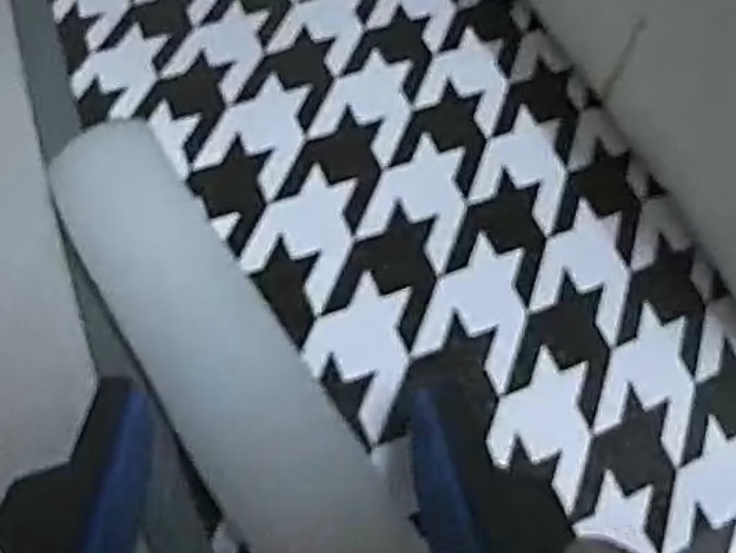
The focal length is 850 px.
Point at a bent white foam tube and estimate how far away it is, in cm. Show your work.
Position in the image: (289, 474)
Edge pixels: (192, 459), (316, 380)
Span in the image = √((316 - 192)² + (459 - 380)²) = 147 px
Physical span ≈ 2.2 cm
Distance from the camera = focal length · physical span / span in the image = 850 · 2.2 / 147 = 12.7 cm
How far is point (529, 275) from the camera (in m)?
0.15
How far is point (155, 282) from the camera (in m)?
0.14
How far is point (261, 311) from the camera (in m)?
0.14
